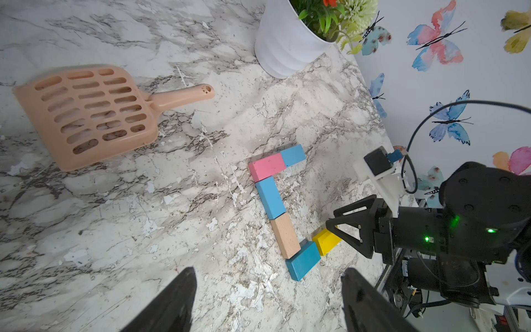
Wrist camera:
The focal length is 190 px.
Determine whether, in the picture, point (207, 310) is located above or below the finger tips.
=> below
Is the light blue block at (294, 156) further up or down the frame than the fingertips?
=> up
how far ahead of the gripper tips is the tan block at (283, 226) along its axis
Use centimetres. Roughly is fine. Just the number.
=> 16
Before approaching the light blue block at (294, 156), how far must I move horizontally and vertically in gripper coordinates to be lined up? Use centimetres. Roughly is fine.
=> right: 5, down: 5
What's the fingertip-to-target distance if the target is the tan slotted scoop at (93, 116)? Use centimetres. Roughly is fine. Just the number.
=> 22
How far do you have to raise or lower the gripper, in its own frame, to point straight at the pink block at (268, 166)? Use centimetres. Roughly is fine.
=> down: 4
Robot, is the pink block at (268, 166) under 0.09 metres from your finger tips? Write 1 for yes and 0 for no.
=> 0
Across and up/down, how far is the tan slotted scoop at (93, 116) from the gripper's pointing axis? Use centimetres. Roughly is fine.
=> left: 18, up: 5
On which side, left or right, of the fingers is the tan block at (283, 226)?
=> right
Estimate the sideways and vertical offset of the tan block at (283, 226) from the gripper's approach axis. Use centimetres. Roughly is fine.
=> right: 2, down: 12
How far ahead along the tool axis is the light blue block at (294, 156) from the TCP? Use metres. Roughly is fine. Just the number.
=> 0.25
